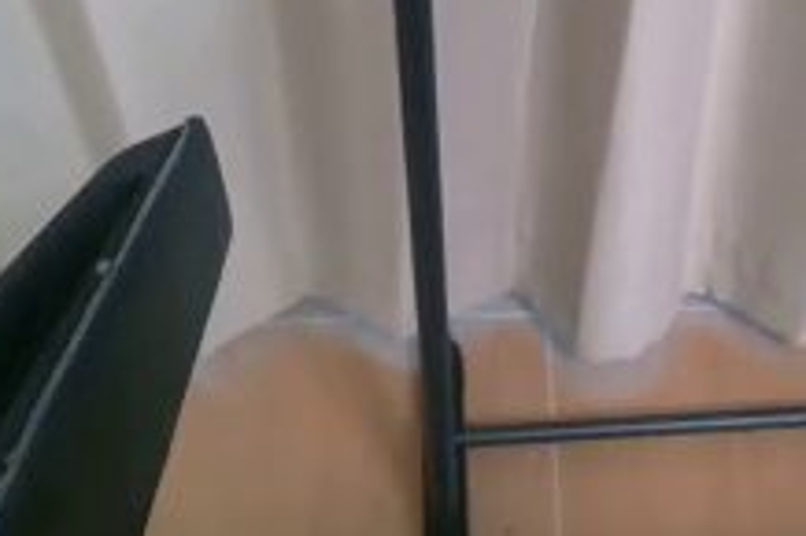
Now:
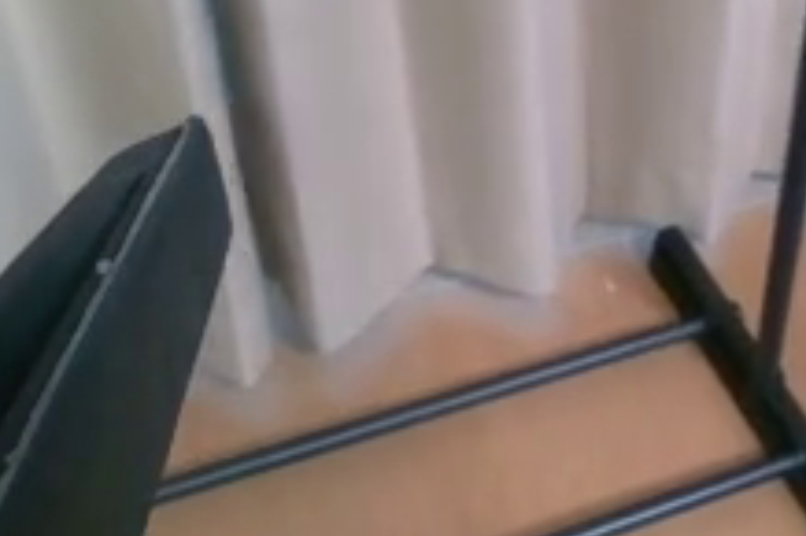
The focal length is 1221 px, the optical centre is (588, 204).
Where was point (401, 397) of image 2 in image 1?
out of view
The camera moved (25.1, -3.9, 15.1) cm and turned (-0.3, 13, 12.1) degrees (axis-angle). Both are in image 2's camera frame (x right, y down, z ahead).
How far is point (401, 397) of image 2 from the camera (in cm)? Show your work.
In image 1: out of view, so can't triangulate
Estimated depth ~ 108.7 cm
